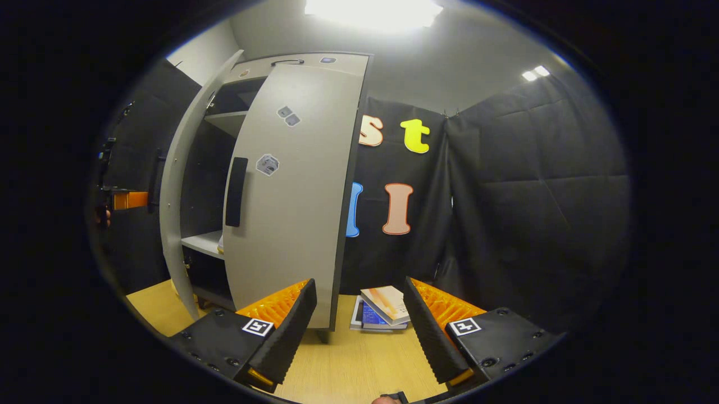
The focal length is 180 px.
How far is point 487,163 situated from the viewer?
0.685 m

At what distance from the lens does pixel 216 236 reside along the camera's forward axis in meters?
0.498

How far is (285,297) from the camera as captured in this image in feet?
0.348

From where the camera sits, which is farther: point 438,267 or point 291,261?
point 438,267

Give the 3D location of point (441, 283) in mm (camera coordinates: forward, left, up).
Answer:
(930, -489, -532)

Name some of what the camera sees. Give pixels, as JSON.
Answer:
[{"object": "wooden floor", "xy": [348, 365]}, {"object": "black handle", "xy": [236, 191]}, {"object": "white shelf", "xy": [202, 242]}, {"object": "grey shoe cabinet", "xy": [306, 57]}]

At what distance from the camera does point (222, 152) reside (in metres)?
0.504

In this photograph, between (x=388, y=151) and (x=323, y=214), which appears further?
(x=388, y=151)

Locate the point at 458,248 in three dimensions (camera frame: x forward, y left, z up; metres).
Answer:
(0.865, -0.534, -0.266)

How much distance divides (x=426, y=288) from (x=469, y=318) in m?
0.055

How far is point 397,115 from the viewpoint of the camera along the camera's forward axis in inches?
38.58

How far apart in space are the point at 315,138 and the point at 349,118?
3.98 inches

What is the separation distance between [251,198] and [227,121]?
1.214 feet

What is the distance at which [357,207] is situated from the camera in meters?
0.914

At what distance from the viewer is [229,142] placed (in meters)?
0.532

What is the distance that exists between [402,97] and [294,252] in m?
1.233

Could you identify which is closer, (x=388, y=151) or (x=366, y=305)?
(x=366, y=305)

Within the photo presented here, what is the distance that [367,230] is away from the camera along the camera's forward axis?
931 mm
